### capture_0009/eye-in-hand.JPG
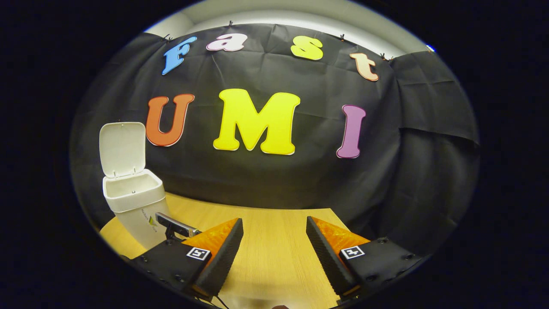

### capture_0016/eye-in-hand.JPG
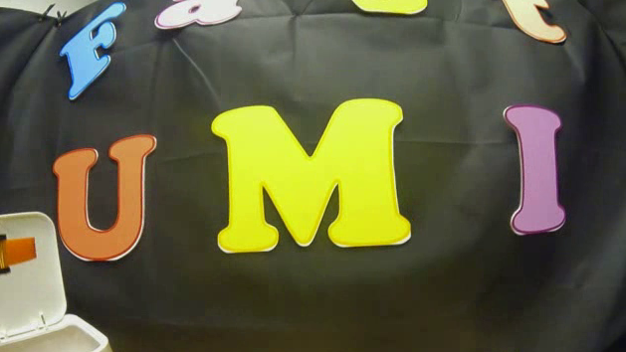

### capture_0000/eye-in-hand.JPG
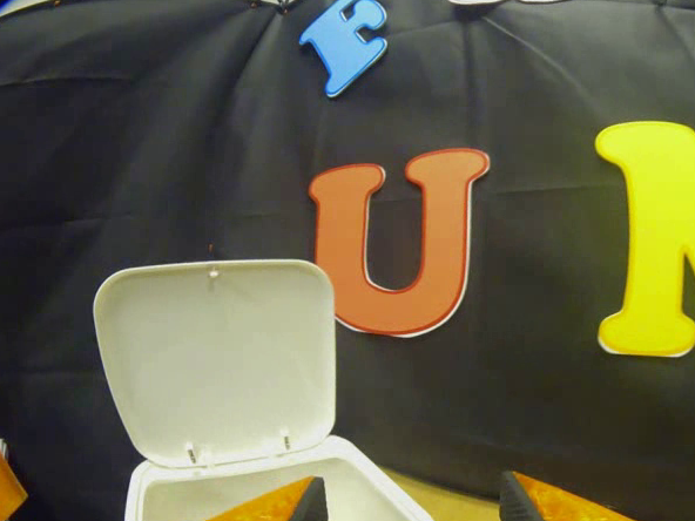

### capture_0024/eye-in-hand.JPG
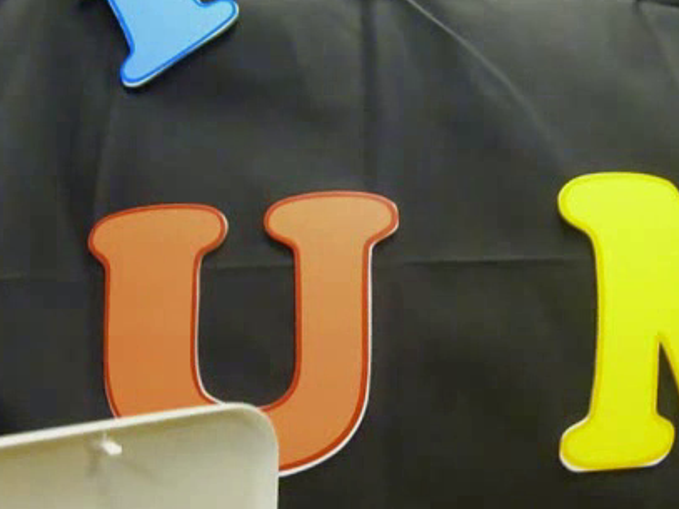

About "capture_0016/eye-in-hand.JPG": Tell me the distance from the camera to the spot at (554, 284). Approx. 590 mm
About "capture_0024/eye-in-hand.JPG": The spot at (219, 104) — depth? Approx. 525 mm
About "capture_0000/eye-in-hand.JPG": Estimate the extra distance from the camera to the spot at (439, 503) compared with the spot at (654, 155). Approx. 202 mm
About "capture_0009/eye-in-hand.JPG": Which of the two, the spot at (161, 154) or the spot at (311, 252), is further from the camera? The spot at (161, 154)
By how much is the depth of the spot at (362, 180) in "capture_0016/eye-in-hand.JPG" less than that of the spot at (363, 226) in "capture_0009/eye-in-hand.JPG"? 257 mm
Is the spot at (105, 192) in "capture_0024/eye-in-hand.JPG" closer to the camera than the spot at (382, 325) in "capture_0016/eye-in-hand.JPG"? Yep
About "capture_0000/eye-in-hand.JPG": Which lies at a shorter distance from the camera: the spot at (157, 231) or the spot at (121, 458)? The spot at (121, 458)
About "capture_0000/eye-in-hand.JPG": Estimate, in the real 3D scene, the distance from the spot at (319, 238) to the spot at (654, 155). Approx. 579 mm
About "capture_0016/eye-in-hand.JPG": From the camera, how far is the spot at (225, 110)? Approx. 665 mm
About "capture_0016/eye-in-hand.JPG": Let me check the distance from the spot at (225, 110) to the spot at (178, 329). Approx. 573 mm
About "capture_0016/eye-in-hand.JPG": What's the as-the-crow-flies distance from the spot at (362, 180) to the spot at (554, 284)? Approx. 578 mm
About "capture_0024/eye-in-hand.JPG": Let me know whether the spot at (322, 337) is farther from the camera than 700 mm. Nope
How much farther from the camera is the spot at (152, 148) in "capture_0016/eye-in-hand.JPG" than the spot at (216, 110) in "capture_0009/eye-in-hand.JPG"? 99 mm
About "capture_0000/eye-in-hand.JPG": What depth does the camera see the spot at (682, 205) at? Approx. 315 mm
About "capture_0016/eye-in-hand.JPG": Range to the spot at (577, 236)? Approx. 590 mm
